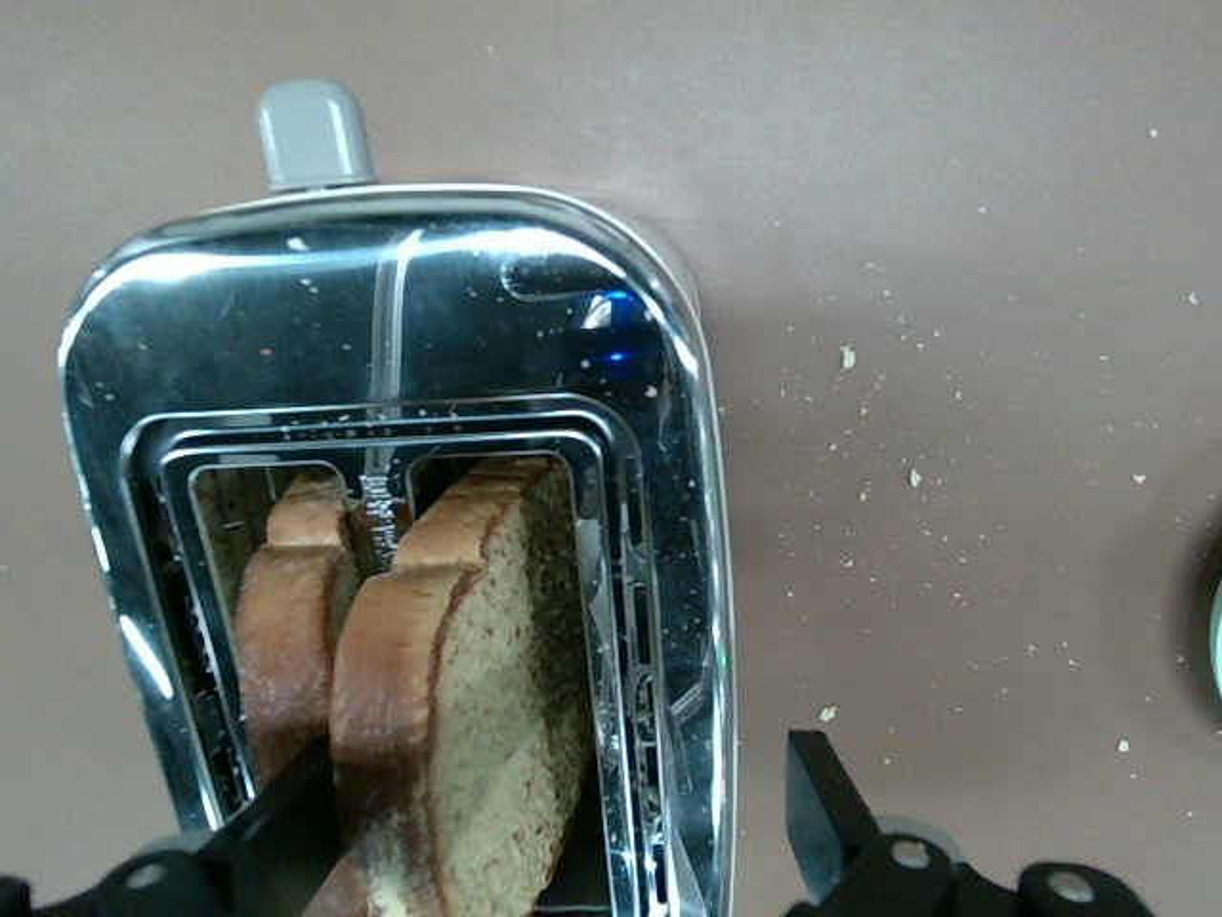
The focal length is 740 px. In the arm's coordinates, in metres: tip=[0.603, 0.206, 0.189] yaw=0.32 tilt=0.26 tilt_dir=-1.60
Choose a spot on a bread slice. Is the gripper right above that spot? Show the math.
Bread slice: pixel (461, 705)
Where the gripper would land: (585, 678)
Gap right in the picture ≈ -0.018 m
Gap up in the picture ≈ 0.023 m (as if seen from straight overhead; perspective puts the point's pixel below the landing spot)
Picture right, in the arm's axes = (cos(yaw), sin(yaw)) = (cos(0.32), sin(0.32)) = (0.949, 0.315)
Picture up, in the arm's axes = (-sin(yaw), cos(yaw)) = (-0.315, 0.949)
Move = gap right · picture right + gap up · picture up = -0.018 · (0.949, 0.315) + 0.023 · (-0.315, 0.949) = (-0.024, 0.016) m
Goal = tip + move = (0.603, 0.206) + (-0.024, 0.016) = (0.579, 0.222) m
Length of the move = √((-0.024)² + 0.016²) = 0.029 m
Lined up (within 0.02 m)? 0.029 ≥ 0.02, so no
